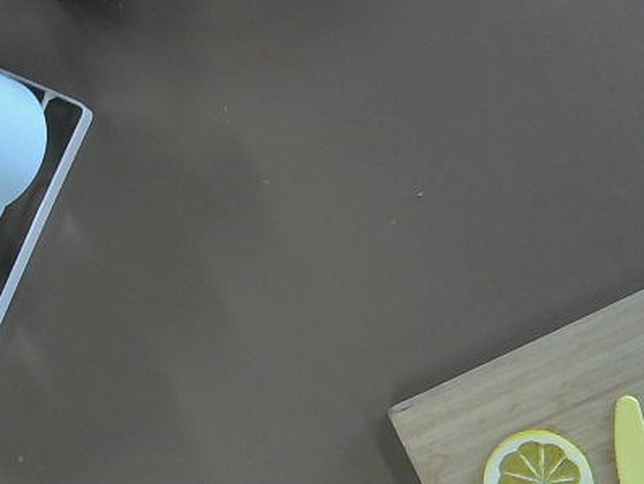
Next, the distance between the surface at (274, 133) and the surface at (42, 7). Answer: Around 170 mm
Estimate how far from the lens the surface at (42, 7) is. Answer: Around 464 mm
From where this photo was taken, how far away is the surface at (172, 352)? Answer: Around 444 mm
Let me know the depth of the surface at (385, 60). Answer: Around 457 mm
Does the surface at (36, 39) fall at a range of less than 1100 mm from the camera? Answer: Yes
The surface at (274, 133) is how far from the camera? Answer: Around 454 mm
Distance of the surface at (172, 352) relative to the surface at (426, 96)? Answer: Around 215 mm
